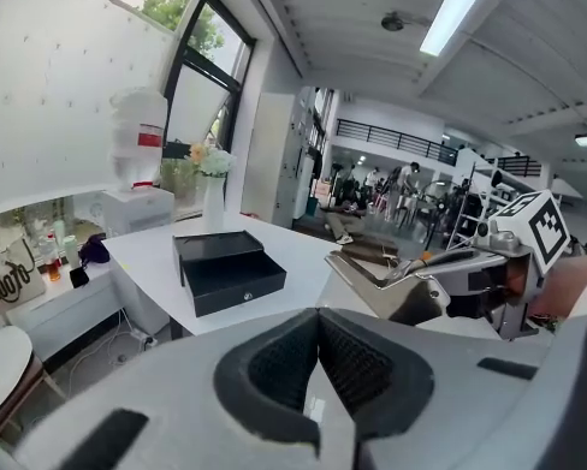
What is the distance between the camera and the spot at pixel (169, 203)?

35in.

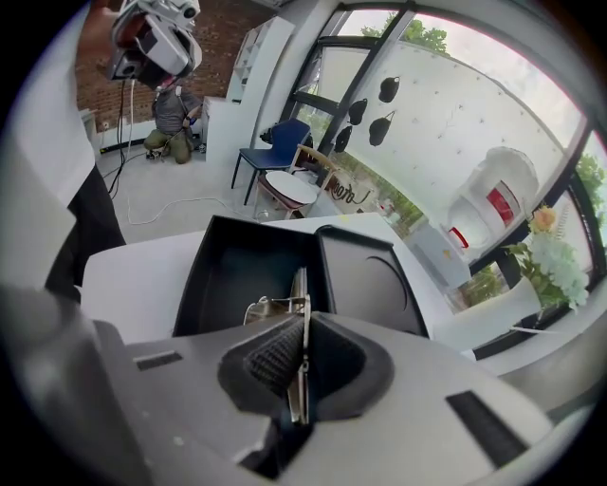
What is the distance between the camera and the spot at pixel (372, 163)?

44in.

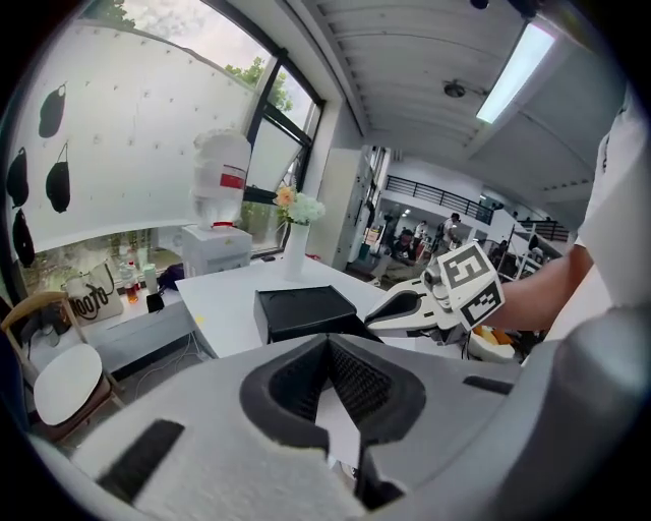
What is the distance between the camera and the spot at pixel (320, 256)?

78in.

